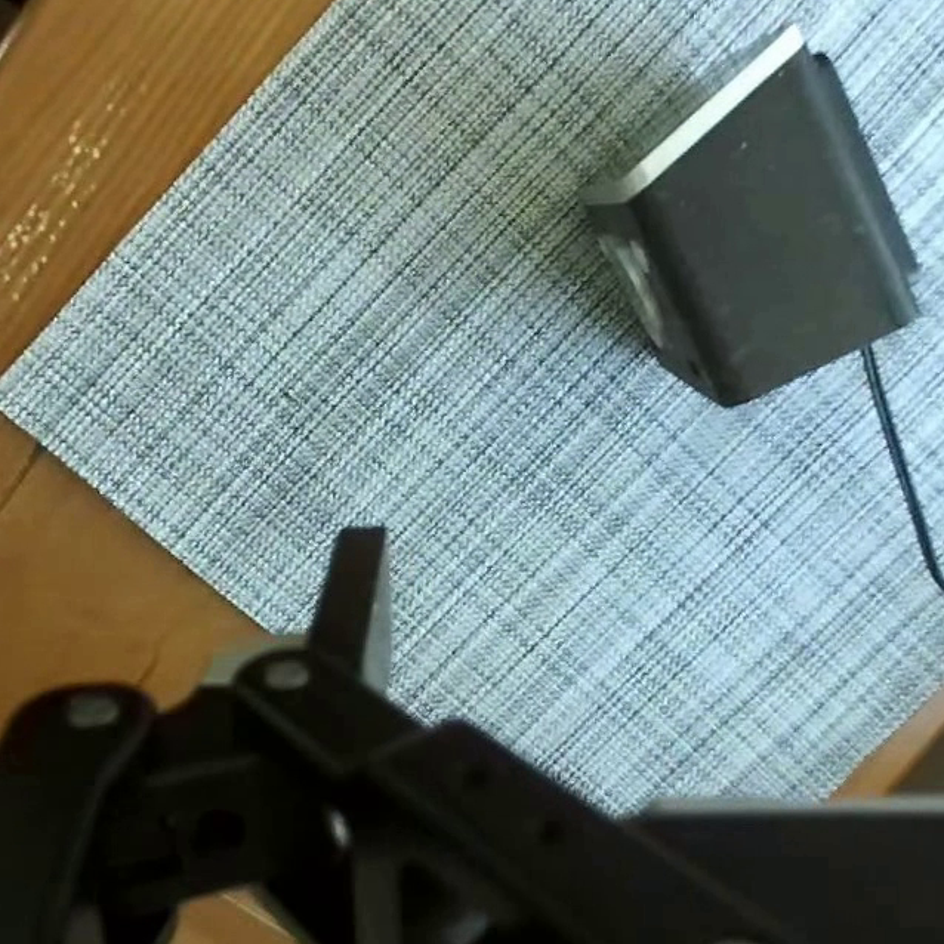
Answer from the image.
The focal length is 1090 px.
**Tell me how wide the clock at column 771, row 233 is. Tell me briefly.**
7.2 cm, roughly.

